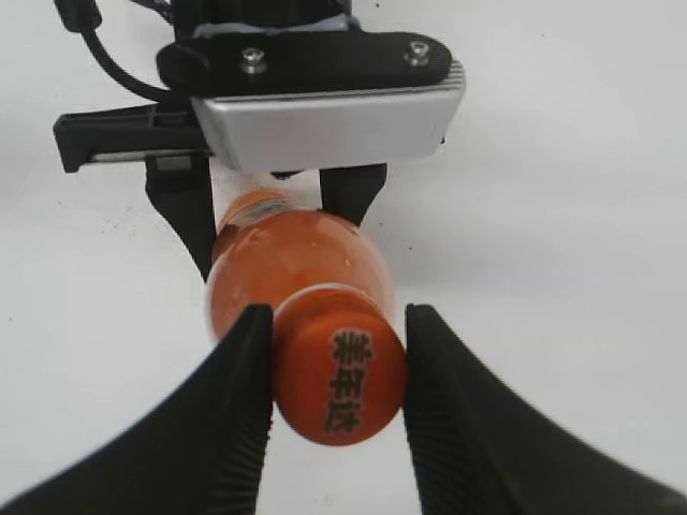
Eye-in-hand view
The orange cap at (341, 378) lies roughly 1.8 cm from the fingertips.
